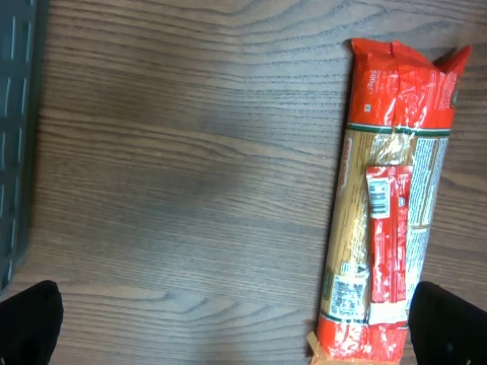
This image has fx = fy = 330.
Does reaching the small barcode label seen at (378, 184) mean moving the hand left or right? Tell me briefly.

Should be right.

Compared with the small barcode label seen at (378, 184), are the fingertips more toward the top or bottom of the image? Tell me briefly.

The fingertips are nearer the bottom of the image than the small barcode label seen at (378, 184).

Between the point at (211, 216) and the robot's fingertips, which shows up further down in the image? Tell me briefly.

In the image, the robot's fingertips appear further down.

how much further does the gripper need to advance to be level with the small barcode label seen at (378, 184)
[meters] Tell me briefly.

0.161 m forward.

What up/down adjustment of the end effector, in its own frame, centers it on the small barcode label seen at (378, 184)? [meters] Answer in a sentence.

It's 0.041 m down in the gripper's frame.

